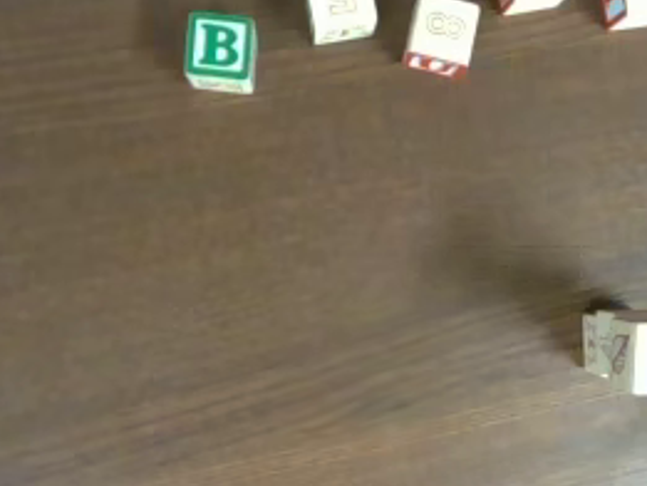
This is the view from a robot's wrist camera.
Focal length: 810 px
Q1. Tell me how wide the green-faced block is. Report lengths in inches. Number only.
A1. 1.3

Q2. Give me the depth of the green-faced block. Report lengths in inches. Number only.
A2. 14.7

